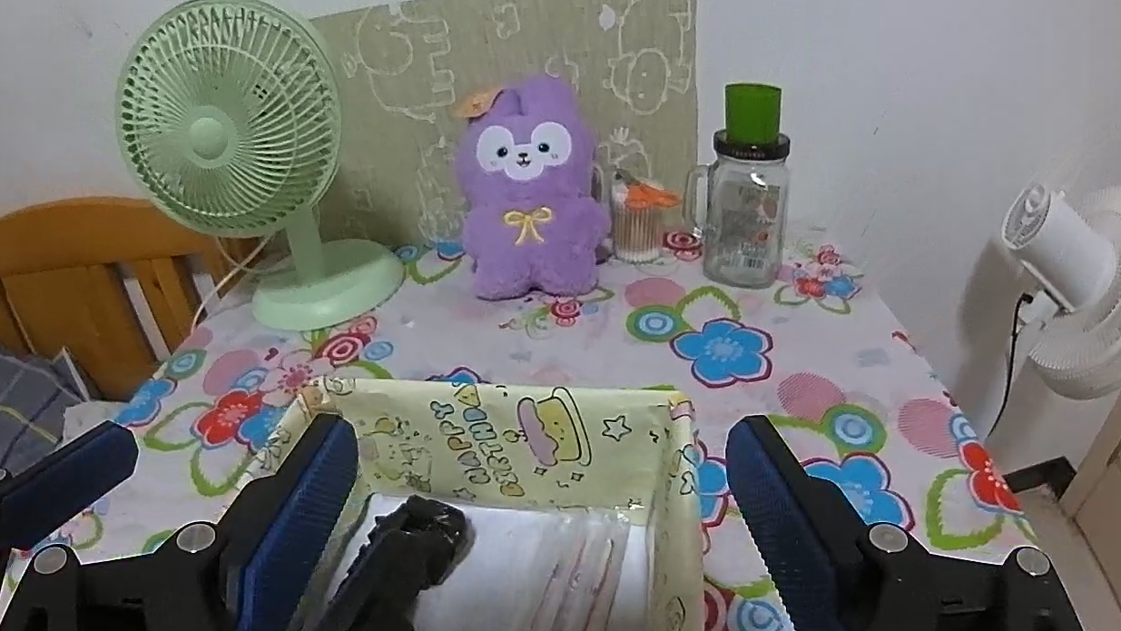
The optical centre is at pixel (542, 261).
Determine the 3D coordinates of the green fan in the camera frame, defined as x right, y up, z backward, and express them in centimeters. -24.0, 11.2, -37.4
What translation vector, in centimeters, points from the camera to the purple plush? Axes: x right, y up, z backward. -0.3, 4.1, -50.4
